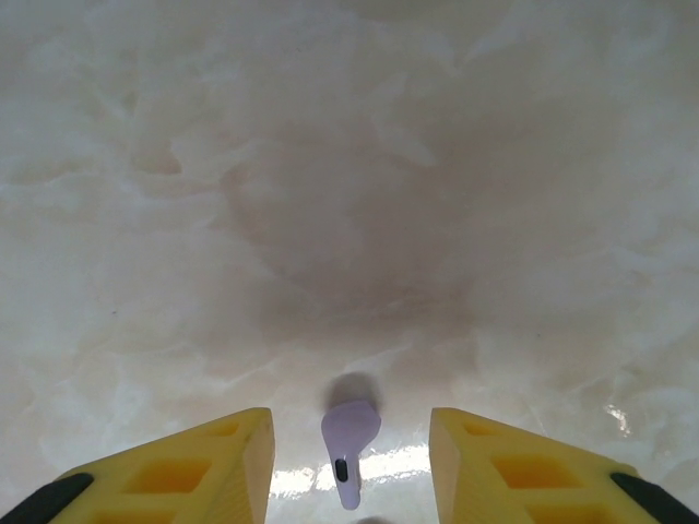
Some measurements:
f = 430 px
**Question:** I need to know: is the spot at x=536, y=295 over 60 mm from the camera?
A) Yes
B) No
**Answer:** A) Yes

**Question:** What's the distance to the spot at x=667, y=34 from the camera position?
A) 177 mm
B) 106 mm
C) 38 mm
D) 63 mm
**Answer:** B) 106 mm

**Question:** Which is the far one, the spot at x=416, y=379 or the spot at x=445, y=505?
A) the spot at x=416, y=379
B) the spot at x=445, y=505
**Answer:** A) the spot at x=416, y=379

**Question:** Camera distance of the spot at x=614, y=82?
A) 68 mm
B) 108 mm
**Answer:** B) 108 mm

**Question:** Can you measure the spot at x=614, y=82 to the spot at x=19, y=195?
A) 84 mm
B) 166 mm
**Answer:** B) 166 mm

**Question:** How far from the camera would you say the spot at x=403, y=239 is?
A) 59 mm
B) 233 mm
C) 117 mm
**Answer:** C) 117 mm

